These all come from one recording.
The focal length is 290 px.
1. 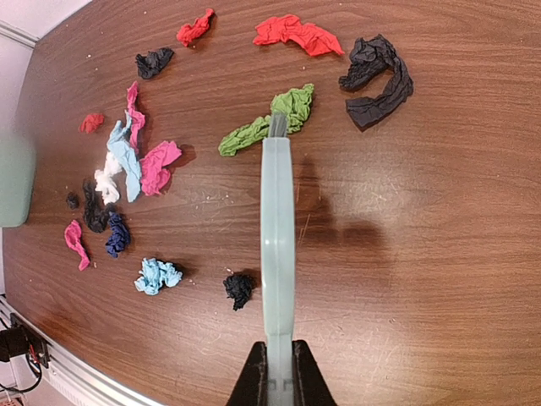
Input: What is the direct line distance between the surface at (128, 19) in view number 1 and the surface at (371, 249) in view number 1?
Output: Around 49.1 centimeters.
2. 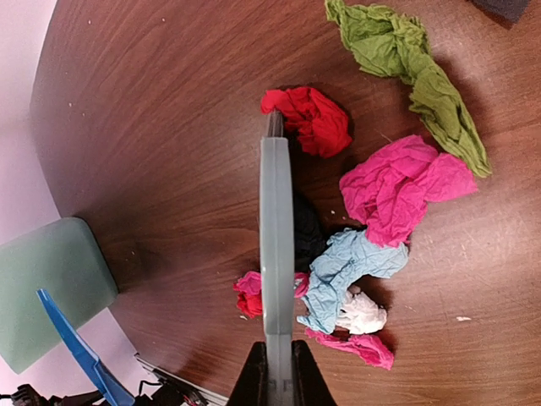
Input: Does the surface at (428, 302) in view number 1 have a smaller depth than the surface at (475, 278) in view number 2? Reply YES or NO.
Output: NO.
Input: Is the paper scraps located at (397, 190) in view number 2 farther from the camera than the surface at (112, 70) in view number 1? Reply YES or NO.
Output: NO.
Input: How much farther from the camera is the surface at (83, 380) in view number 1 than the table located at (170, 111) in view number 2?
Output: 13.5 centimeters.
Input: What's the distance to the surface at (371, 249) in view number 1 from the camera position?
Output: Around 23.4 centimeters.
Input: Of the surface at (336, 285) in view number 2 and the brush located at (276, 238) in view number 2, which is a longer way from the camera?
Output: The surface at (336, 285) in view number 2.
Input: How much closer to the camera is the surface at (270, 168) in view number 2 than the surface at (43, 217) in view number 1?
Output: 31.0 centimeters.
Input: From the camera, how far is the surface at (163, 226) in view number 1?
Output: Around 30.4 centimeters.
